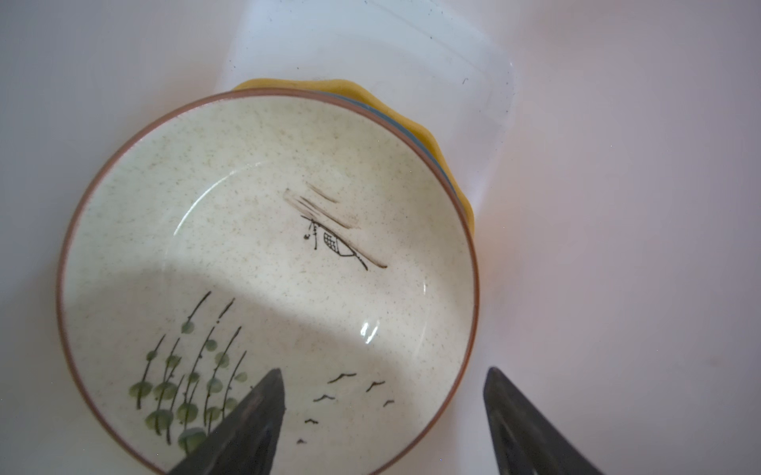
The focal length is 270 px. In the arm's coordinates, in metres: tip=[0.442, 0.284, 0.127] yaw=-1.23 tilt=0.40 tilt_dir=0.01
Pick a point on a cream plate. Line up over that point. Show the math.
Cream plate: pixel (264, 246)
Spot straight below the gripper: (365, 317)
Offset right in the image ≈ -0.052 m
Offset up in the image ≈ 0.039 m
Image right, in the arm's axes = (cos(yaw), sin(yaw)) = (cos(-1.23), sin(-1.23)) = (0.334, -0.942)
Image up, in the arm's axes = (-sin(yaw), cos(yaw)) = (0.942, 0.334)
Move = offset right × image right + offset up × image up = -0.052 × (0.334, -0.942) + 0.039 × (0.942, 0.334) = (0.019, 0.062) m
Target = tip + move = (0.442, 0.284) + (0.019, 0.062) = (0.461, 0.346) m
Distance to move = √(0.019² + 0.062²) = 0.065 m
Lined up to begin with (within 0.02 m)? 0.065 ≥ 0.02, so no
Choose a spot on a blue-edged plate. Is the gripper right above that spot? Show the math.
Blue-edged plate: pixel (393, 126)
Spot straight below the gripper: (365, 317)
Offset right in the image ≈ 0.011 m
Offset up in the image ≈ 0.091 m
Image right, in the arm's axes = (cos(yaw), sin(yaw)) = (cos(-1.23), sin(-1.23)) = (0.334, -0.942)
Image up, in the arm's axes = (-sin(yaw), cos(yaw)) = (0.942, 0.334)
Move = offset right × image right + offset up × image up = 0.011 × (0.334, -0.942) + 0.091 × (0.942, 0.334) = (0.089, 0.020) m
Target = tip + move = (0.442, 0.284) + (0.089, 0.020) = (0.531, 0.304) m
Distance to move = √(0.089² + 0.020²) = 0.091 m
Lined up (within 0.02 m)? 0.091 ≥ 0.02, so no
